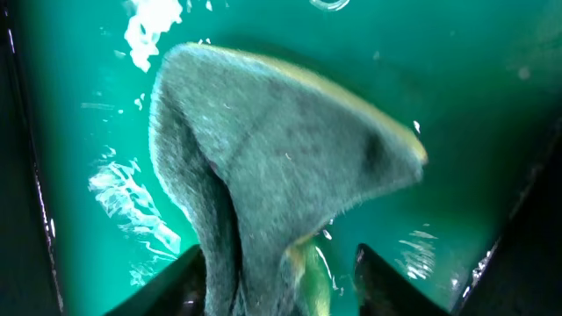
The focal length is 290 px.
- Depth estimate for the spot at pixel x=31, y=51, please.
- roughly 89mm
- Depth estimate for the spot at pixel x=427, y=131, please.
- roughly 92mm
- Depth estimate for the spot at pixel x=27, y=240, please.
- roughly 110mm
